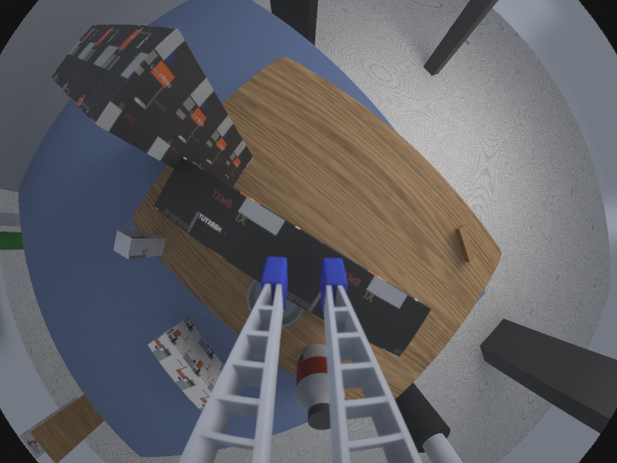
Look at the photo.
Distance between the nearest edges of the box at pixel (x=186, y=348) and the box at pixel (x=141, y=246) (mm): 102 mm
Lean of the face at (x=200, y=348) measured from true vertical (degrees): 0 deg
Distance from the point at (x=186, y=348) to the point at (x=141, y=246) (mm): 146 mm
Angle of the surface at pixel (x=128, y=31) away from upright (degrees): 90 deg
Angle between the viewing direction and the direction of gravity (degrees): 2 deg
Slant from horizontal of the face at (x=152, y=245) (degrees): 90 deg
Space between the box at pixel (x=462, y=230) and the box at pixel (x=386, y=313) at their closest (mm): 154 mm
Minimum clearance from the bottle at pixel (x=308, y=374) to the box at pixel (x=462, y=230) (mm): 252 mm
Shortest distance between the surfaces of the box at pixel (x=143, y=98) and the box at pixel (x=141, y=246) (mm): 103 mm
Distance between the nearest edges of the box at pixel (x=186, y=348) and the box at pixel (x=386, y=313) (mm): 153 mm
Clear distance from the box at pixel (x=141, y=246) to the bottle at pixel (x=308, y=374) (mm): 249 mm
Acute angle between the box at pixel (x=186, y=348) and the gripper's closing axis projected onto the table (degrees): 56 deg
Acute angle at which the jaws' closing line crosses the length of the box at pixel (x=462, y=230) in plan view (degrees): 64 deg
